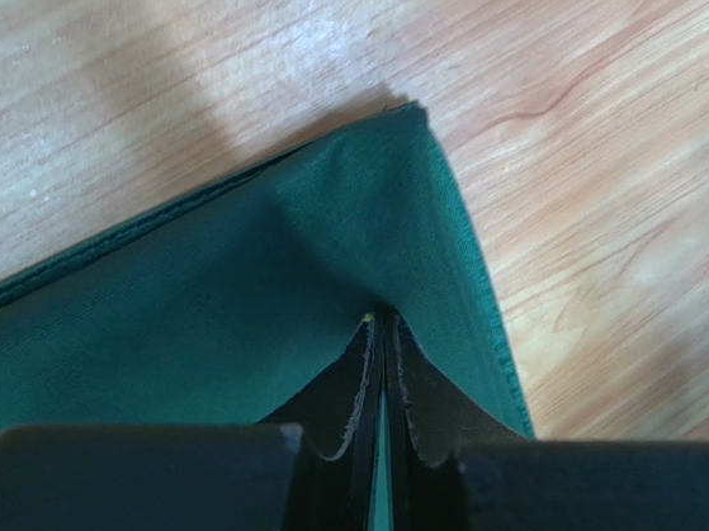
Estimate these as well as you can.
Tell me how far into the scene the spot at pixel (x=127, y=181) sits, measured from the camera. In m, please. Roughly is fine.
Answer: 0.12 m.
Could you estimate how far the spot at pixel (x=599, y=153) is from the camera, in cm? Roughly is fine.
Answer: The depth is 16 cm.
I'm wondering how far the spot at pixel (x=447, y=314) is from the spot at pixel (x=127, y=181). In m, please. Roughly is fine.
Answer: Looks like 0.09 m.
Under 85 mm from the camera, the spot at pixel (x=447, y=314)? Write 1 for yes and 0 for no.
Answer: 0
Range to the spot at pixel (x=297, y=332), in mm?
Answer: The spot at pixel (x=297, y=332) sits about 148 mm away.
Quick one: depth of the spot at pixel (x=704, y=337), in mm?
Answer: About 210 mm.
